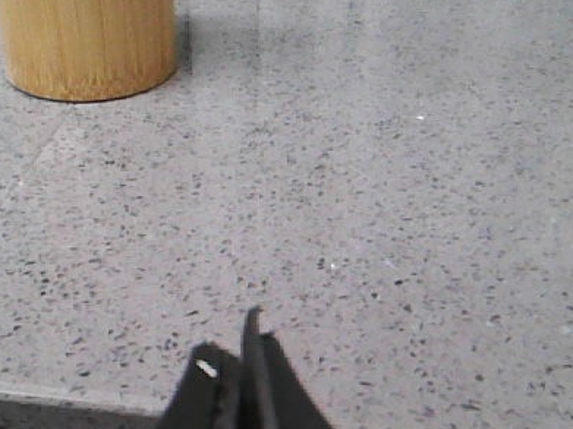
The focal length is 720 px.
<question>Where along the depth axis is point (85,167), counting from the camera in mm?</question>
<answer>It's roughly 267 mm from the lens.</answer>
<question>Where along the depth axis is point (44,357), counting from the camera in mm?</question>
<answer>It's roughly 188 mm from the lens.</answer>
<question>Where along the depth axis is point (15,404), counting from the camera in mm?</question>
<answer>It's roughly 178 mm from the lens.</answer>
<question>Where along the depth axis is point (244,183), counting from the camera in mm?</question>
<answer>It's roughly 262 mm from the lens.</answer>
<question>Where along the depth axis is point (477,290), counting from the camera in mm?</question>
<answer>It's roughly 218 mm from the lens.</answer>
<question>Where along the depth axis is point (567,44), counting from the camera in mm?</question>
<answer>It's roughly 378 mm from the lens.</answer>
